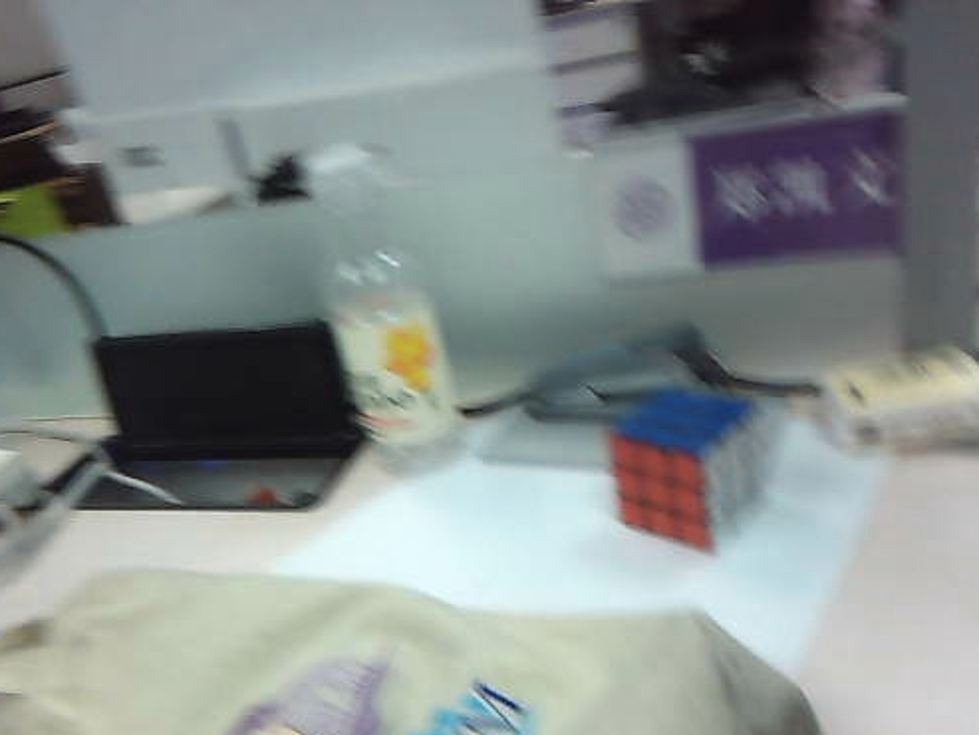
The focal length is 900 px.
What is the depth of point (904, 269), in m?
0.533
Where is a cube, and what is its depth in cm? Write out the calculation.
Pixel: (690, 455)
Opposite edges: (611, 451), (763, 482)
Apparent size = √((763 − 611)² + (482 − 451)²) = 155 px
True size ≈ 8.5 cm
Depth = focal length × true size / apparent size = 900 × 8.5 / 155 = 49.4 cm
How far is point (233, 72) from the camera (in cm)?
82.0
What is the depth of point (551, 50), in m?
0.665
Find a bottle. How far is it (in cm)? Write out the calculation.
Pixel: (386, 328)
Opposite edges: (333, 148), (425, 464)
Apparent size = √((425 − 333)² + (464 − 148)²) = 329 px
True size ≈ 20.9 cm
Depth = focal length × true size / apparent size = 900 × 20.9 / 329 = 57.2 cm
